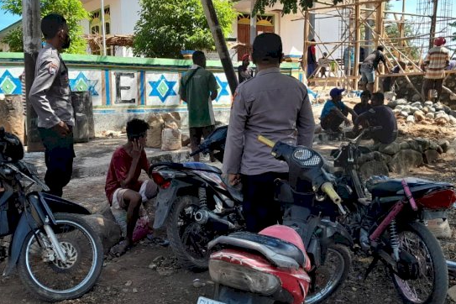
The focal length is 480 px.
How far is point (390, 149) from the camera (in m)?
7.18
